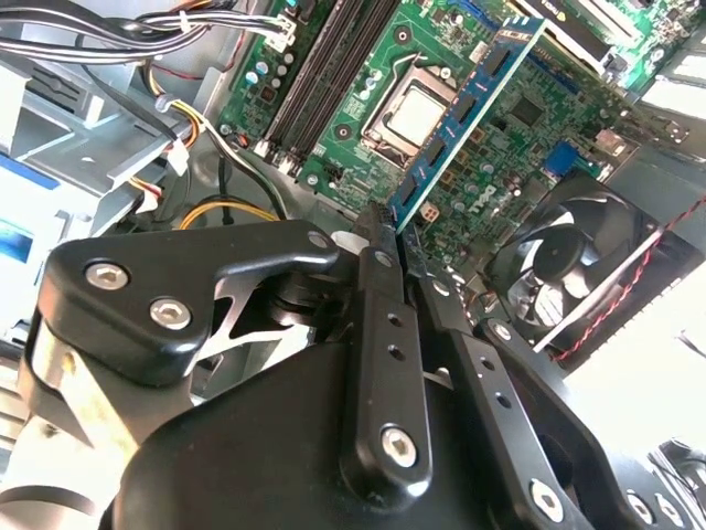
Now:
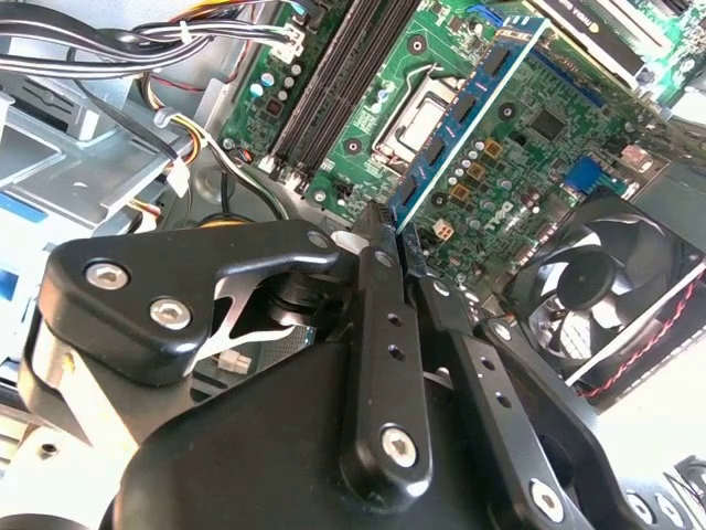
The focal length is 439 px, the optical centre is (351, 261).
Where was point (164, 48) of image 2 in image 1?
[165, 36]
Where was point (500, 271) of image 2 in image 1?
[484, 252]
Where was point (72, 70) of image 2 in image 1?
[80, 55]
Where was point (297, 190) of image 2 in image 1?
[290, 173]
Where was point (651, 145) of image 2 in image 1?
[625, 130]
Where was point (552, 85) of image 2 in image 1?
[530, 73]
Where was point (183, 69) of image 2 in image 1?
[183, 56]
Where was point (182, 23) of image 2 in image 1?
[181, 13]
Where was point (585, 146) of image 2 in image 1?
[563, 132]
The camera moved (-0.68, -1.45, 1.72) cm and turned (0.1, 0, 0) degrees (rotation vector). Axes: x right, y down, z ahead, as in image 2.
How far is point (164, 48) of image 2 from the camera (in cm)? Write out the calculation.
Match in image 1: (165, 36)
Lens distortion: small
Corrected for the turn = (165, 36) rotated by (-0.1, 0, 0) degrees = (165, 37)
Parallax in y = 37 - 48 = -11 px
Pixels from centre = 37 - 261 = -224 px
Depth = (focal length · move down - pixels from centre · move ahead) / parallax = (439 · (-1.45) - (-224) · 1.72) / (-11) = (-636.55 - (-385.28)) / (-11) = -251.27 / (-11) = 22.8 cm
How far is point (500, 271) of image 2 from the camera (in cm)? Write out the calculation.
Match in image 1: (484, 252)
Lens distortion: small
Corrected for the turn = (484, 252) rotated by (-0.1, 0, 0) degrees = (484, 253)
Parallax in y = 253 - 271 = -18 px
Pixels from centre = 253 - 261 = -8 px
Depth = (focal length · move down - pixels from centre · move ahead) / parallax = (439 · (-1.45) - (-8) · 1.72) / (-18) = (-636.55 - (-13.76)) / (-18) = -622.79 / (-18) = 34.6 cm
